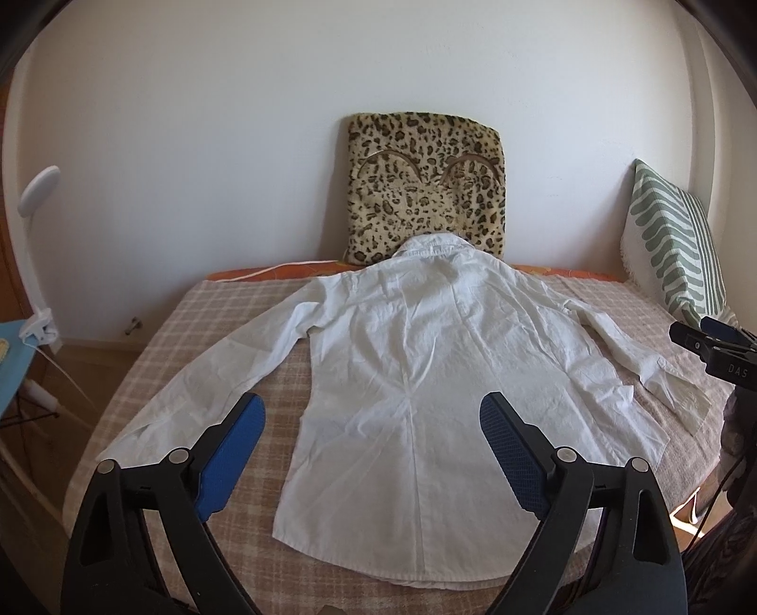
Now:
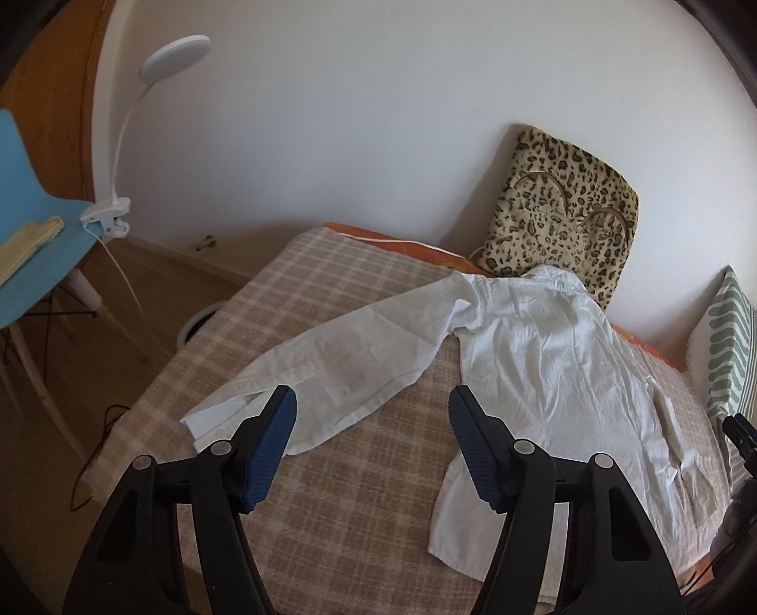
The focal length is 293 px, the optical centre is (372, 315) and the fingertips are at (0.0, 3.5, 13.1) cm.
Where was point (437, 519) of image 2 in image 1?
[279, 505]
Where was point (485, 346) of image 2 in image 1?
[339, 336]
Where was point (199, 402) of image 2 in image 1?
[108, 446]
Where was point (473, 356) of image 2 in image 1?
[324, 350]
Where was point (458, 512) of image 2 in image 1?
[304, 497]
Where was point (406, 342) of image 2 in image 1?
[247, 357]
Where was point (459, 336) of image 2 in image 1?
[310, 335]
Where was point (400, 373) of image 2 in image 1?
[237, 384]
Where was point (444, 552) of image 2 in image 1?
[289, 536]
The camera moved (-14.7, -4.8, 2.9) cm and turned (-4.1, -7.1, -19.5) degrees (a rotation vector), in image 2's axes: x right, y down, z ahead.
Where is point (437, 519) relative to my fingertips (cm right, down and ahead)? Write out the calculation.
Match in image 1: (279, 505)
Lens distortion: too large to triangulate
Estimated depth ≈ 18.5 cm
Right of the camera ≈ 5.1 cm
Down from the camera ≈ 16.0 cm
Offset = (right, down, depth) - fingertips = (5.1, 16.0, 18.5) - (0.0, 3.5, 13.1) = (5.1, 12.5, 5.4) cm
Would the fingertips close on that exact spot? no
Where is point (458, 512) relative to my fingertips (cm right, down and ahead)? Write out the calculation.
Match in image 1: (304, 497)
Lens distortion: too large to triangulate
Estimated depth ≈ 19.1 cm
Right of the camera ≈ 7.0 cm
Down from the camera ≈ 16.0 cm
Offset = (right, down, depth) - fingertips = (7.0, 16.0, 19.1) - (0.0, 3.5, 13.1) = (7.0, 12.5, 6.0) cm
Would the fingertips close on that exact spot? no
